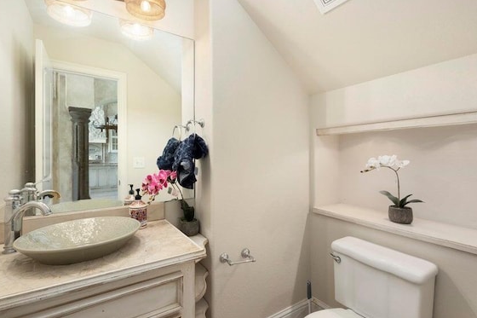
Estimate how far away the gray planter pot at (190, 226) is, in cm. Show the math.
Edge pixels: (178, 227), (200, 227)
Actual size ≈ 12.8 cm
Size in the image = 200 − 178 = 22 px
Focal length ≈ 230 px
Distance = focal length × actual size / size in the image = 230 × 12.8 / 22 = 133.8 cm
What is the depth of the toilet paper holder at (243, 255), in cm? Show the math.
Edge pixels: (219, 260), (252, 255)
Actual size ≈ 19.6 cm
Size in the image = √((252 − 219)² + (260 − 255)²) = 33 px
Distance = focal length × actual size / size in the image = 230 × 19.6 / 33 = 136.6 cm
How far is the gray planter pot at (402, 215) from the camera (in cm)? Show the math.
Edge pixels: (387, 214), (413, 214)
Actual size ≈ 14.5 cm
Size in the image = 413 − 387 = 26 px
Distance = focal length × actual size / size in the image = 230 × 14.5 / 26 = 128.3 cm
